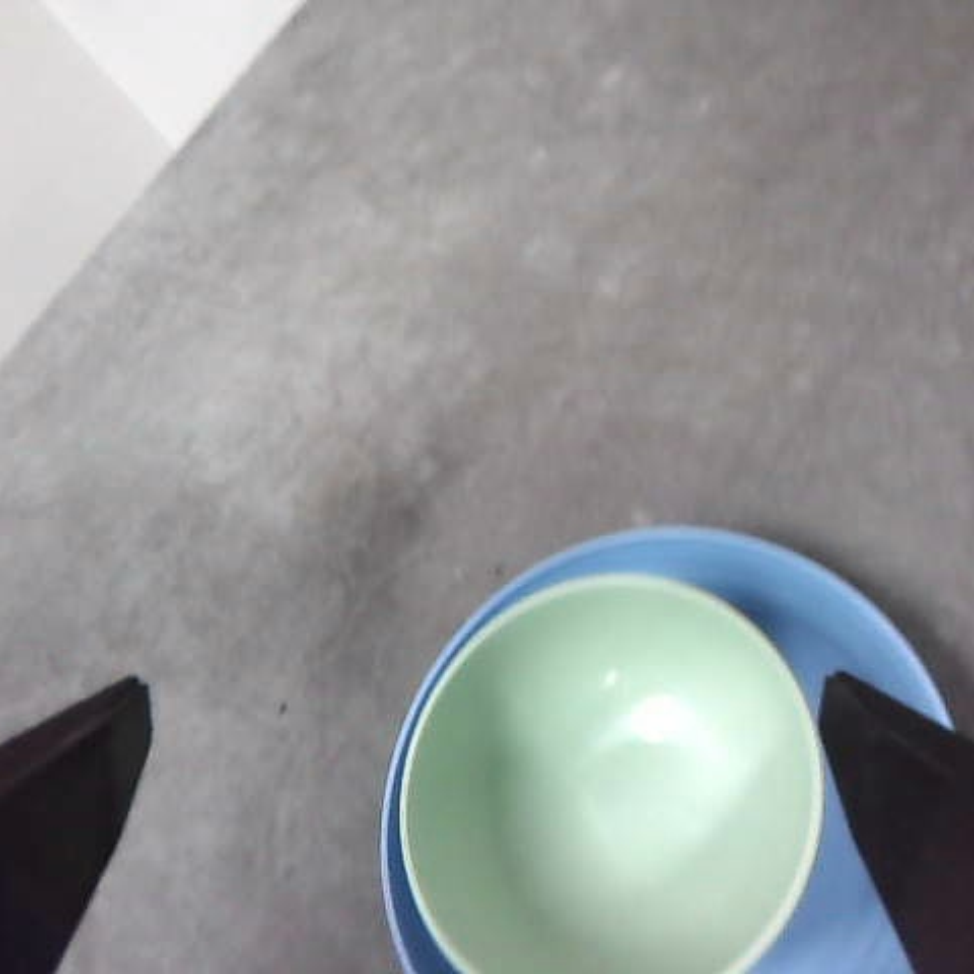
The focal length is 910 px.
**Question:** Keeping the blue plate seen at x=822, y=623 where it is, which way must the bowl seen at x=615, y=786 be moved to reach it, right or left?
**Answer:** right

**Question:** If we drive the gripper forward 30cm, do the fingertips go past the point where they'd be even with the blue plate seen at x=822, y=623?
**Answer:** yes

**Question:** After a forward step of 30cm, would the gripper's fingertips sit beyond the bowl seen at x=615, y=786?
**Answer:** yes

